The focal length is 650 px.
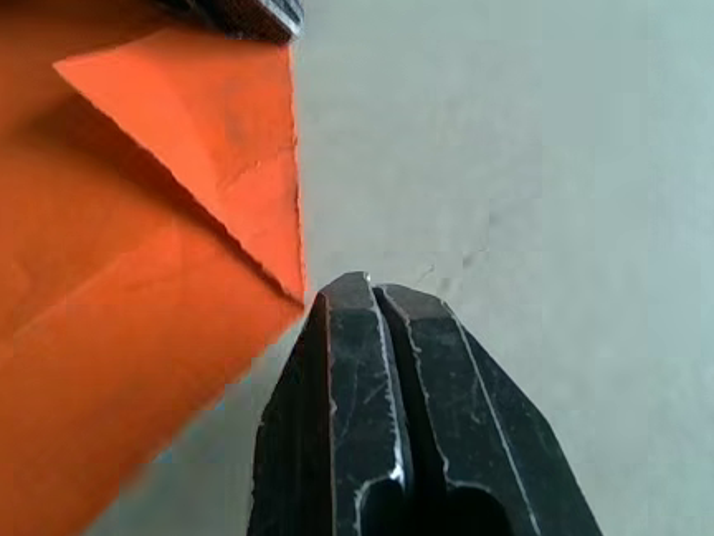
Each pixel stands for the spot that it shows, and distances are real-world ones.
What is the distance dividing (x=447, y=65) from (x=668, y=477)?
95mm

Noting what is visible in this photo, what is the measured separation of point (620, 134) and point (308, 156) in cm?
6.9

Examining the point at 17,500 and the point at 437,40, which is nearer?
the point at 17,500

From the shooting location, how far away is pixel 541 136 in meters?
0.141

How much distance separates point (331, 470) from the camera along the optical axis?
0.196ft

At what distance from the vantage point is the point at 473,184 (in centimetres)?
13.5

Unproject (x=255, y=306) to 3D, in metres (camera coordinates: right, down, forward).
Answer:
(-0.018, 0.007, 0.117)

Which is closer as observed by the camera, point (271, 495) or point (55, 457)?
point (271, 495)

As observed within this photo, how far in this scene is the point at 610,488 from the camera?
0.365ft

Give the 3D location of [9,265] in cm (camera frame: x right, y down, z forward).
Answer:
(-6.3, 0.0, 11.4)

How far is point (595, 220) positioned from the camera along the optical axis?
134mm

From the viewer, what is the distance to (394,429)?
2.49 inches

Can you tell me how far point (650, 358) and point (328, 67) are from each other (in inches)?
3.54

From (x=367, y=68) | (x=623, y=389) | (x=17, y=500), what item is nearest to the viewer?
(x=17, y=500)

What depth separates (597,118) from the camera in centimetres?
14.5

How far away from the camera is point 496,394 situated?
7.0 cm

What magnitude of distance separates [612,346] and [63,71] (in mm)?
118

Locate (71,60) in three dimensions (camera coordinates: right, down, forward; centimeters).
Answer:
(-5.8, -4.2, 12.5)

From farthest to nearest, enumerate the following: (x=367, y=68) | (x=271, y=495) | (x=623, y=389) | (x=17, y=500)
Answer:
(x=367, y=68)
(x=623, y=389)
(x=17, y=500)
(x=271, y=495)

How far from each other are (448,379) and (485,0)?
0.392ft

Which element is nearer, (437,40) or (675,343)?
(675,343)

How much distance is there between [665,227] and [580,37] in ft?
0.172

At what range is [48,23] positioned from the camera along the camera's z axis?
141mm
